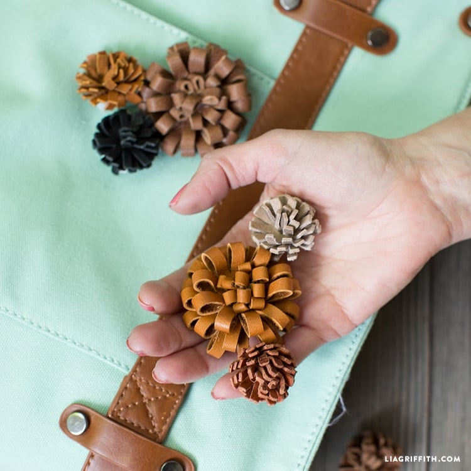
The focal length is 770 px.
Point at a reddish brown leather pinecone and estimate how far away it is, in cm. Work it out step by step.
Pixel: (264, 373)
Edge pixels: (230, 380), (295, 365)
Apparent size = √((295 - 230)² + (380 - 365)²) = 67 px
Physical size ≈ 3.1 cm
Depth = focal length × physical size / apparent size = 770 × 3.1 / 67 = 35.6 cm
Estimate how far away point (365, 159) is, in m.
0.407
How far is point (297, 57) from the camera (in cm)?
45.4
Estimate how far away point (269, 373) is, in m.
0.356
